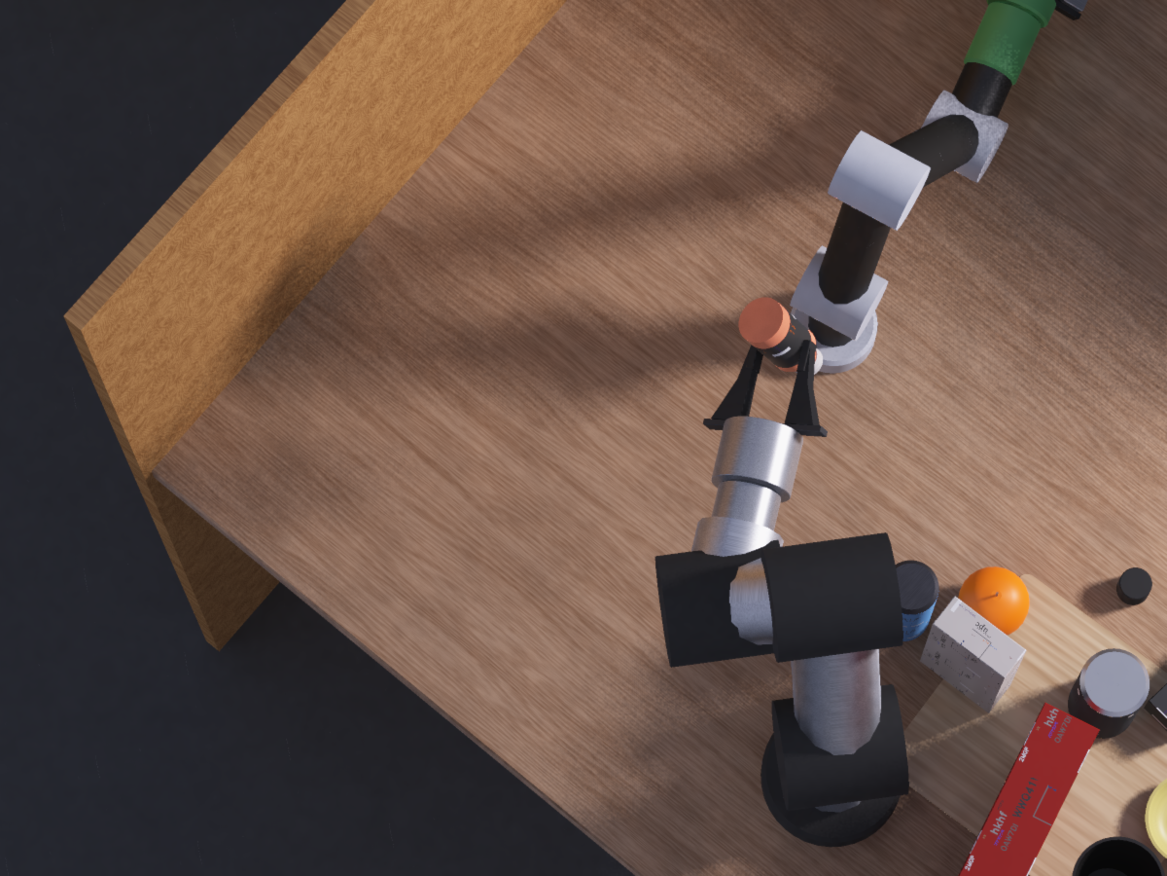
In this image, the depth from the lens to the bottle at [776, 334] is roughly 4.04 metres.
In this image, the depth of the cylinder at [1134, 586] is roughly 4.27 metres.
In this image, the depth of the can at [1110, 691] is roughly 4.15 metres.
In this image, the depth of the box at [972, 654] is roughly 4.10 metres.
